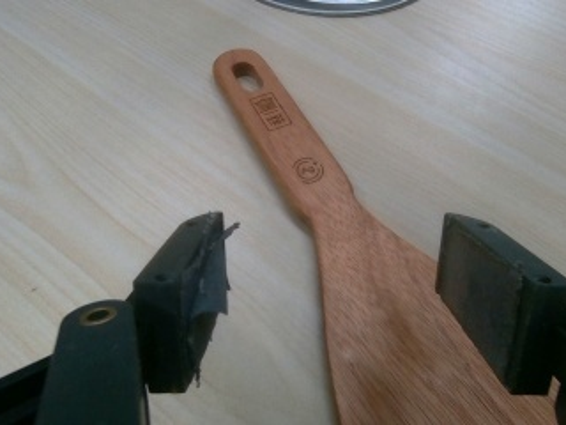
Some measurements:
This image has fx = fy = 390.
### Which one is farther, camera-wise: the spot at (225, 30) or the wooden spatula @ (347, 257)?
The spot at (225, 30).

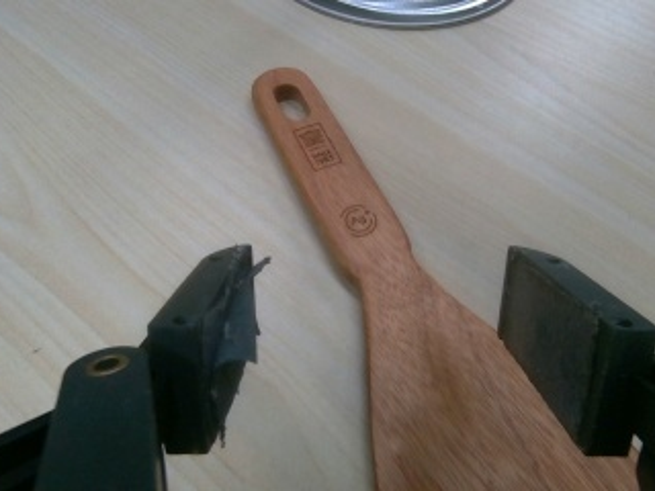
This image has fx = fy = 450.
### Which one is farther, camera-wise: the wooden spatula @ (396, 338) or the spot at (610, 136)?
The spot at (610, 136).

